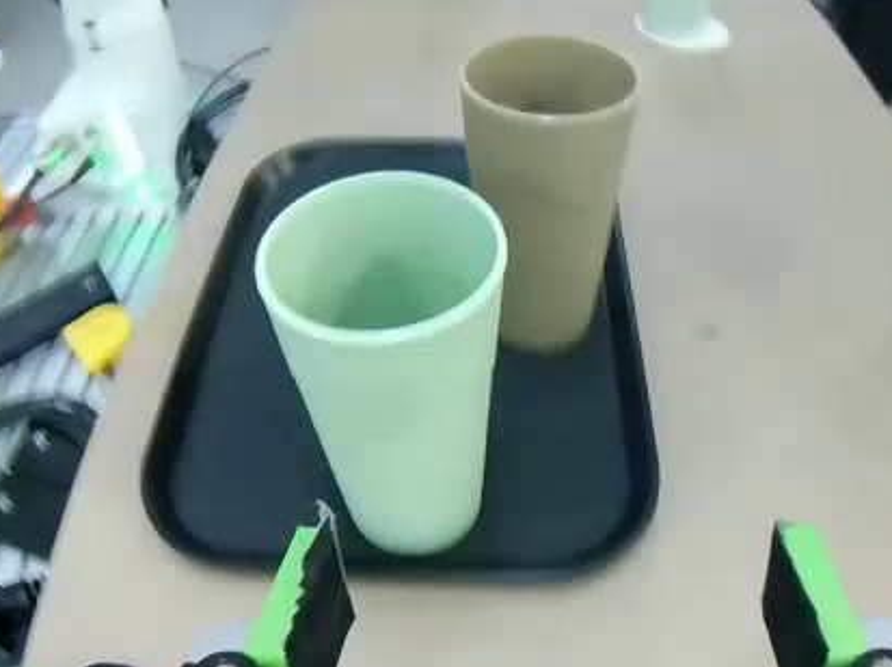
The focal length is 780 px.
How wide is the mint cup from the gripper's point of view (inches)? 3.1 in.
Depth to the mint cup, please. I need it in inches. 9.5 in.
depth of the tray
I need it in inches. 15.4 in.
